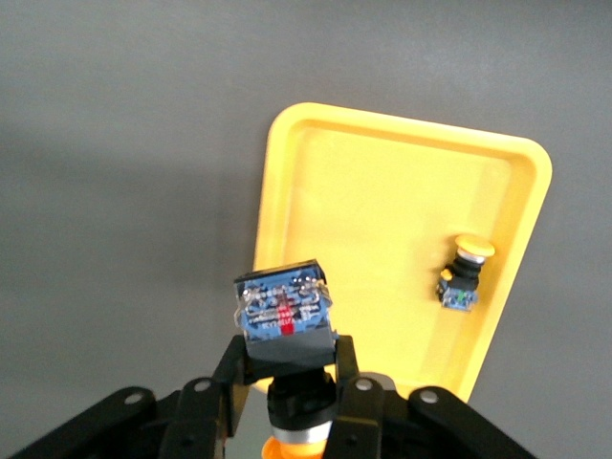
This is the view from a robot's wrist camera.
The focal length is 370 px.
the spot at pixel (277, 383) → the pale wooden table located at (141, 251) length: not found
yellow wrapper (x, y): no yellow wrapper visible
